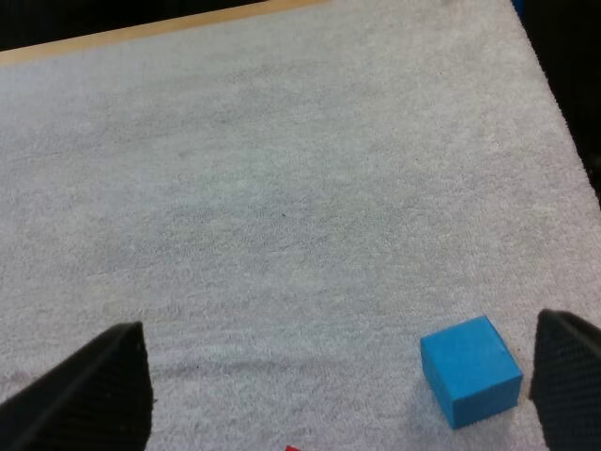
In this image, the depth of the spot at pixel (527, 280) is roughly 37 cm.
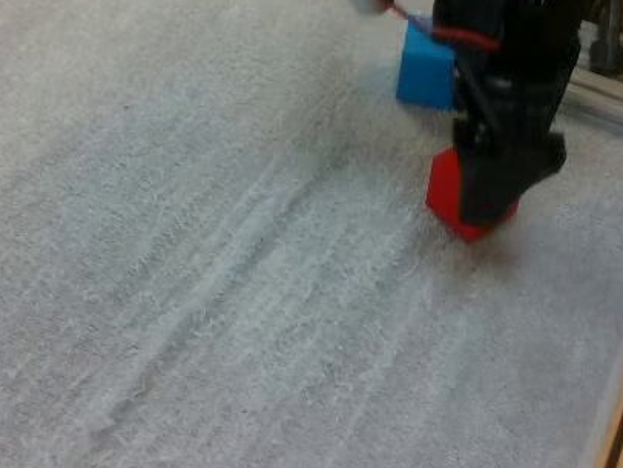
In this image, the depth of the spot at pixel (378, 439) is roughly 45 cm.
